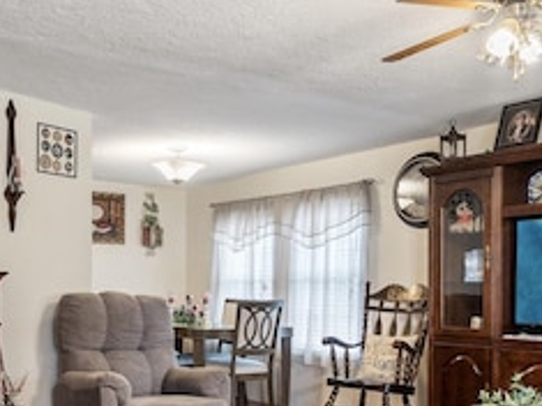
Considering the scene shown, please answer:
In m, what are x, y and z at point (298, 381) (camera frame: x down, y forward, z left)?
(1.69, 6.58, -0.24)

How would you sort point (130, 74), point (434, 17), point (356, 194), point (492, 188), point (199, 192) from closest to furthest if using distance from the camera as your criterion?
1. point (434, 17)
2. point (130, 74)
3. point (492, 188)
4. point (356, 194)
5. point (199, 192)

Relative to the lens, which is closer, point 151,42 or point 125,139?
point 151,42

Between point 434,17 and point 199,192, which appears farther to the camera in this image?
point 199,192

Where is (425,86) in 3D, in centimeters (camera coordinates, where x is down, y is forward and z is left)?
(-68, 448, -90)

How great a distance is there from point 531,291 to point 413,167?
152 cm

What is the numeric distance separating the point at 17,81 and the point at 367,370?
3381mm

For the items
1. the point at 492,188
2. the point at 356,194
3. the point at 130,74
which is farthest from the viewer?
the point at 356,194

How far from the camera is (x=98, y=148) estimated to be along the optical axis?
5.87m

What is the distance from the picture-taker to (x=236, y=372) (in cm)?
598

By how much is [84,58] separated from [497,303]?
9.78 ft

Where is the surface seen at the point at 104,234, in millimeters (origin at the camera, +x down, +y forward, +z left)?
(327, 7156, 1739)

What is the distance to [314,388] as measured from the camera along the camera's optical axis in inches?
255

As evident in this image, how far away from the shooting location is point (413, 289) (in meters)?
5.66

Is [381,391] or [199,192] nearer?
[381,391]

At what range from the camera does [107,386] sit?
3891 millimetres

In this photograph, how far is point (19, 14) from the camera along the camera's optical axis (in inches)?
123

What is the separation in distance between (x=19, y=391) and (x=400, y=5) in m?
3.07

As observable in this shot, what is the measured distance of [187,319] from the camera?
6.77m

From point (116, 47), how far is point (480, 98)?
8.02ft

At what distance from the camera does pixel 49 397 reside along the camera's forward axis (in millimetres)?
4369

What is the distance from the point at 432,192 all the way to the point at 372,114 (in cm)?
70

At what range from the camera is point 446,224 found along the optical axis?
513 centimetres
